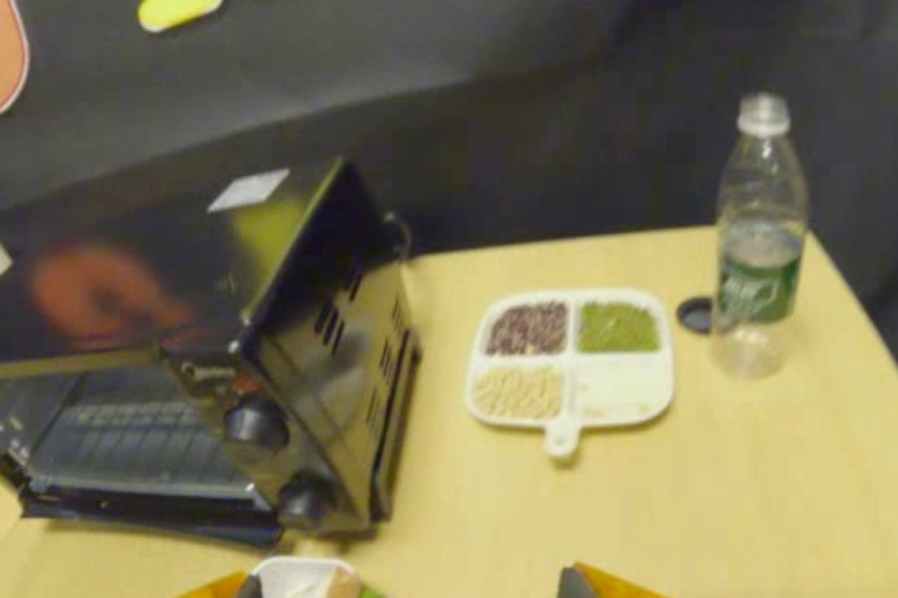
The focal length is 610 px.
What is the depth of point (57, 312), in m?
0.383
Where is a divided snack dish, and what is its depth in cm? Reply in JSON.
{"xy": [549, 384], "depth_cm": 44.9}
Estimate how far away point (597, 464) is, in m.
0.388
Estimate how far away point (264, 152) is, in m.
0.677
